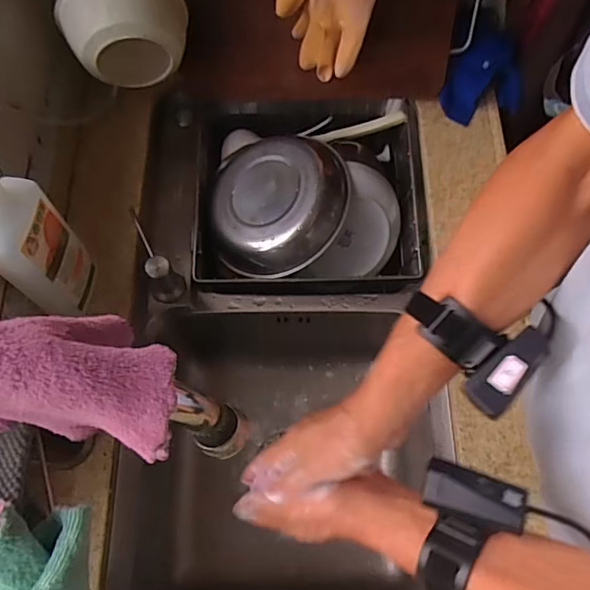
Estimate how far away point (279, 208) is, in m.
0.652
